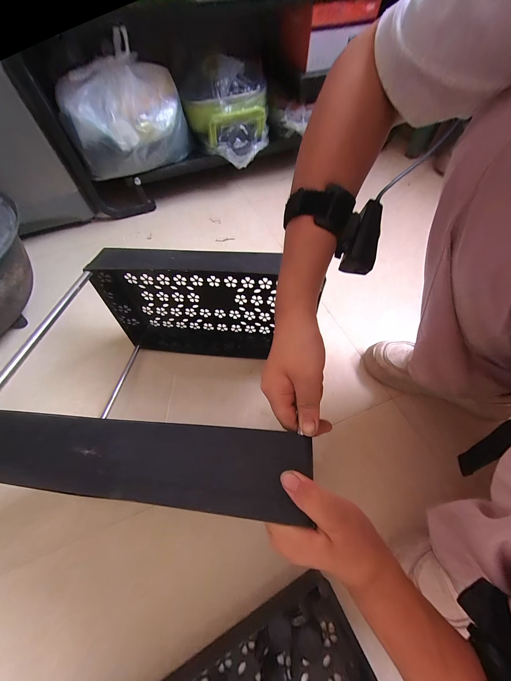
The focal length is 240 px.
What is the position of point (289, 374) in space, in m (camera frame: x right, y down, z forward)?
(0.030, 0.030, 0.212)

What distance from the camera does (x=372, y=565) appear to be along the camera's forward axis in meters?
0.175

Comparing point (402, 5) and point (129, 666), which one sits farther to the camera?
point (129, 666)

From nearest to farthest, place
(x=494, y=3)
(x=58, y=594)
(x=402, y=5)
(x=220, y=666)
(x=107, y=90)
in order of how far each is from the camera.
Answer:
(x=494, y=3), (x=402, y=5), (x=220, y=666), (x=58, y=594), (x=107, y=90)

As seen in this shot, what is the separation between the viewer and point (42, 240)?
31.93 inches

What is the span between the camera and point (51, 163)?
698 millimetres

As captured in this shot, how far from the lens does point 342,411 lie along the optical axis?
0.499 meters

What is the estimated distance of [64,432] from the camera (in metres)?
0.248

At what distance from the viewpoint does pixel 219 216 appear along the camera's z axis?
2.973ft

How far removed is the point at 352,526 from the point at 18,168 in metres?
1.092

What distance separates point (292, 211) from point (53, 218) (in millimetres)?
976

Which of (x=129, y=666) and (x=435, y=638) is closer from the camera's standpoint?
(x=435, y=638)

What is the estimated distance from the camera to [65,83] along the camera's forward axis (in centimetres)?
65.2

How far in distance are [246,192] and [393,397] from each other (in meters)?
0.855

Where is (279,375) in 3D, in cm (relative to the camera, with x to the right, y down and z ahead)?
(2.2, 3.2, 21.5)

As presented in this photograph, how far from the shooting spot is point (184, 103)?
2.459 ft

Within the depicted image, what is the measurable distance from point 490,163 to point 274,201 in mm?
877

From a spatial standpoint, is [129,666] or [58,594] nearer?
[129,666]

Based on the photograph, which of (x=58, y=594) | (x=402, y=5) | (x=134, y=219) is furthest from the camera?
(x=134, y=219)

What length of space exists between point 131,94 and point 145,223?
0.329m

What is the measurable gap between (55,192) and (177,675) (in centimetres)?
113.1

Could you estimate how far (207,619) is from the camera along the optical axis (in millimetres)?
338

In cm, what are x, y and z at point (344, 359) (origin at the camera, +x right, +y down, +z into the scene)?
(19.8, 4.3, 53.7)
